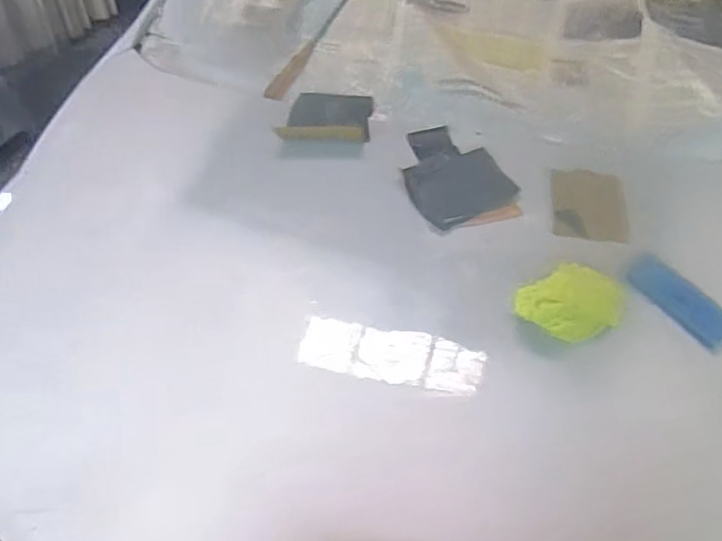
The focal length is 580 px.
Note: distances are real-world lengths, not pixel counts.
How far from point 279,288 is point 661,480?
0.56 m

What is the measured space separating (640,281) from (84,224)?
79.2 cm

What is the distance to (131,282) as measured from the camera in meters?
0.83

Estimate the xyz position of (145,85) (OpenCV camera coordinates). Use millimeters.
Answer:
(-377, -326, 1050)

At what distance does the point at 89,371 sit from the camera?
0.77 m

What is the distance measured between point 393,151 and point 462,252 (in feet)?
0.70

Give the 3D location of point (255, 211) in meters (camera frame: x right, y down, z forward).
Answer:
(-0.158, -0.089, 0.888)

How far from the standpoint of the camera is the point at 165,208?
0.89m

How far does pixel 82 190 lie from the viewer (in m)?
0.91

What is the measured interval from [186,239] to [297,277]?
17.4 centimetres

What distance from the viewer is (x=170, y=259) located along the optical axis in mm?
851

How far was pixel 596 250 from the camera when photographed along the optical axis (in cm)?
81.0

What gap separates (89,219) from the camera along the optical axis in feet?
2.90

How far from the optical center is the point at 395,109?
0.98 m

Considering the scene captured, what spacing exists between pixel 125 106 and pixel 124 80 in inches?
2.90

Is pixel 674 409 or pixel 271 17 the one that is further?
pixel 271 17

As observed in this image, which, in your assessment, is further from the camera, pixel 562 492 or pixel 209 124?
pixel 209 124

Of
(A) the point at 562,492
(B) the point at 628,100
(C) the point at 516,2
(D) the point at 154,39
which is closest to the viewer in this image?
(A) the point at 562,492

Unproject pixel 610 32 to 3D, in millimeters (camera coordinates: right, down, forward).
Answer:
(430, -410, 979)

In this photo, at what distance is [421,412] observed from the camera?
0.79 meters

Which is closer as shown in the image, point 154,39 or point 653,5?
point 653,5

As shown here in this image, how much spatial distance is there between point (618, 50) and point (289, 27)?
0.60m

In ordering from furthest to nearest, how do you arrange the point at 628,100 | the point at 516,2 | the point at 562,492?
the point at 516,2 → the point at 628,100 → the point at 562,492
